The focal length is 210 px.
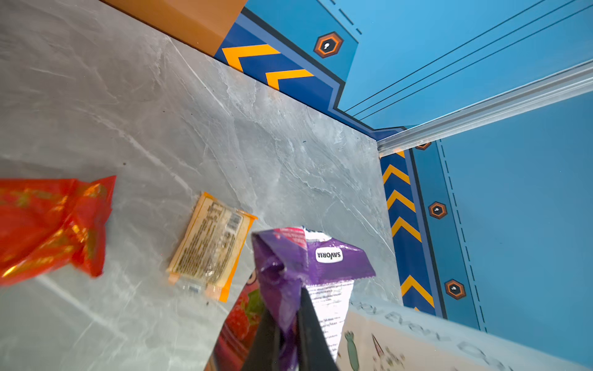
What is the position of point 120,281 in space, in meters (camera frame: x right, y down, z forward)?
(-0.157, 0.087, 0.194)

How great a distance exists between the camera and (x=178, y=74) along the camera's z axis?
271 millimetres

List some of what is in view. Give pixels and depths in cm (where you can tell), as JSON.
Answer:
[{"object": "yellow-orange packet", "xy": [212, 250], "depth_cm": 24.1}, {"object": "red packet", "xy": [51, 225], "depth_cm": 15.3}, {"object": "purple SAVORIA packet", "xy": [320, 257]}, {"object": "fruit-print packet", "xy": [240, 317], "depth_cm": 9.2}]

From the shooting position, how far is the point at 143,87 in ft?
0.787

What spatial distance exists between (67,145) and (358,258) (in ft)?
0.854

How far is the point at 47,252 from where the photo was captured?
14.8cm

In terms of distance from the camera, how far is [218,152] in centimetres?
28.7

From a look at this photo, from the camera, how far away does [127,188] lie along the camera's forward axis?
0.693 feet

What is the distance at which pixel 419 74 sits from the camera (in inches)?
16.43

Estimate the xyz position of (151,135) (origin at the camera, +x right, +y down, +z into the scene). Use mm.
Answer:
(-156, -49, 235)

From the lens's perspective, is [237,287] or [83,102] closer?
[83,102]

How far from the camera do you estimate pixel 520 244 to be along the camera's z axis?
18.81 inches

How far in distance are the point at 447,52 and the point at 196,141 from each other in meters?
0.448

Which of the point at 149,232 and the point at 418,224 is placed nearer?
the point at 149,232

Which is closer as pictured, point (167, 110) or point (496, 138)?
point (167, 110)

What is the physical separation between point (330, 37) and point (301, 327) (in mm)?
362

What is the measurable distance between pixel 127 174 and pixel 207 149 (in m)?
0.092

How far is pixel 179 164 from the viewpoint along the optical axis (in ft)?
0.818
